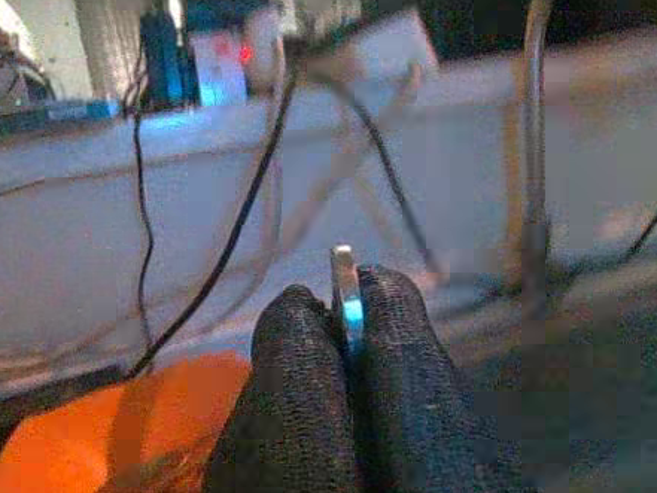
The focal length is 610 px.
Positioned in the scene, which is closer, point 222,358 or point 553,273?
point 222,358

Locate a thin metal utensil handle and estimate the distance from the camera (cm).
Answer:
[346,306], 8.6 cm

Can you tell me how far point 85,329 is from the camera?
0.48m

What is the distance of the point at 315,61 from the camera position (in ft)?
1.61

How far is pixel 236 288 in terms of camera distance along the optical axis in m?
0.52

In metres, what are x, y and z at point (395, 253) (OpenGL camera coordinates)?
(0.060, -0.008, -0.558)

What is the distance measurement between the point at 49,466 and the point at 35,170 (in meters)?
0.22

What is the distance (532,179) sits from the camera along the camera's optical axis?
0.53 m

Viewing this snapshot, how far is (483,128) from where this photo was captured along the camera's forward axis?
1.799ft

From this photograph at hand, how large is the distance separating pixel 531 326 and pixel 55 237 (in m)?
0.41

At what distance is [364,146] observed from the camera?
51.8 cm

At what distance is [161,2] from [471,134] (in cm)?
29.4

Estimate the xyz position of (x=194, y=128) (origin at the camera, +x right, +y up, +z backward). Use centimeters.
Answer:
(-10.7, 9.2, -46.7)

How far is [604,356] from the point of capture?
521mm

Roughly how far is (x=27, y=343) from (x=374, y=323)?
0.47 metres

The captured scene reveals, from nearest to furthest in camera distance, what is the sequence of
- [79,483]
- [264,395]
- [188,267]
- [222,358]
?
[264,395]
[79,483]
[222,358]
[188,267]

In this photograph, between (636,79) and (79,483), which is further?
(636,79)

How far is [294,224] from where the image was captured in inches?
20.44
